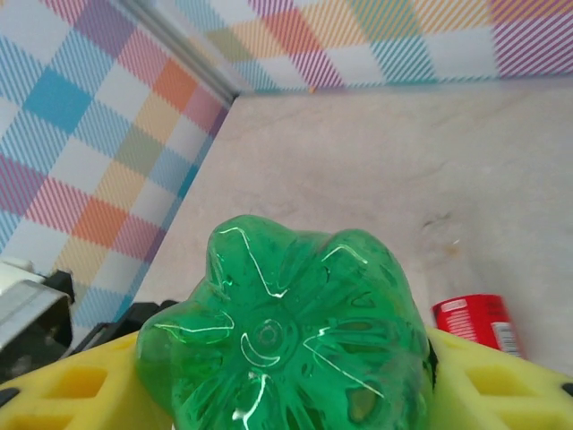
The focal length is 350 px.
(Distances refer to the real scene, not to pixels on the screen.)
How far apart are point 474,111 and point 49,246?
77.1 cm

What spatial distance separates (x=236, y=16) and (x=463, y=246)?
1.754 feet

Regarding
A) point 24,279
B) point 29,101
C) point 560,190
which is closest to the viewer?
point 24,279

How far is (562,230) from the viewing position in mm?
375

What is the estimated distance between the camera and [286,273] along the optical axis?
3.08 inches

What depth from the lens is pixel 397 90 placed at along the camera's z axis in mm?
590

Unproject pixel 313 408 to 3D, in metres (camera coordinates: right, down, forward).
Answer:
(0.006, 0.035, 0.065)

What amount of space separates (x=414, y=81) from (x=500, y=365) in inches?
23.57

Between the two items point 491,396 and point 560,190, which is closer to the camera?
point 491,396

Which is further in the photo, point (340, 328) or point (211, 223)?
point (211, 223)

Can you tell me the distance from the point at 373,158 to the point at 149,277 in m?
0.53

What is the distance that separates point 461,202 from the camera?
448 mm

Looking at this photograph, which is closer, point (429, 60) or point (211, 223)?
point (429, 60)

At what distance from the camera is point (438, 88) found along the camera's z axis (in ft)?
1.79

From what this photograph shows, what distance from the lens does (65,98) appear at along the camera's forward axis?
649 millimetres

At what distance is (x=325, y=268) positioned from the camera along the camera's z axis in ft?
0.26

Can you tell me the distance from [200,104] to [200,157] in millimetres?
128

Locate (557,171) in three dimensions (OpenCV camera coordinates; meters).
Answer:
(0.316, -0.051, 0.401)

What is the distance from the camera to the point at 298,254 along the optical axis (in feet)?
0.27

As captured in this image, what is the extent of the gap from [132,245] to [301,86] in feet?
1.69

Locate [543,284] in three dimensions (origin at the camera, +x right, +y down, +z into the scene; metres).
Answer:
(0.274, 0.072, 0.366)

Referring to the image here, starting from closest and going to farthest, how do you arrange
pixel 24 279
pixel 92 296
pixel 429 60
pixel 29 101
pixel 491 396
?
pixel 491 396
pixel 24 279
pixel 429 60
pixel 29 101
pixel 92 296

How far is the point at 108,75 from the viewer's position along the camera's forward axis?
69.4cm
